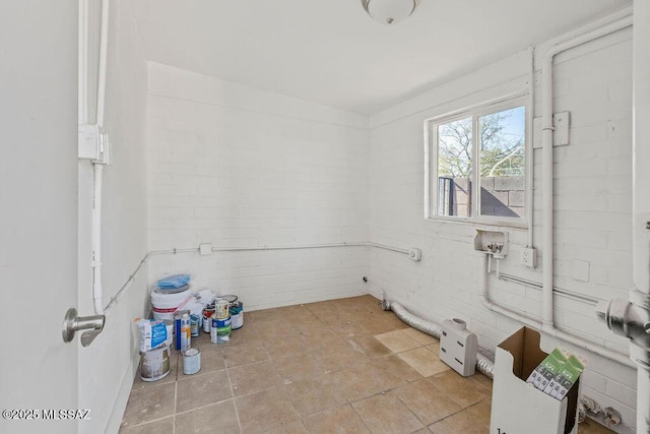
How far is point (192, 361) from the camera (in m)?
2.207
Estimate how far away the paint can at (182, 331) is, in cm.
255.3
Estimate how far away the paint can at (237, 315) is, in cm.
296.7
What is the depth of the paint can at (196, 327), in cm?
280.7
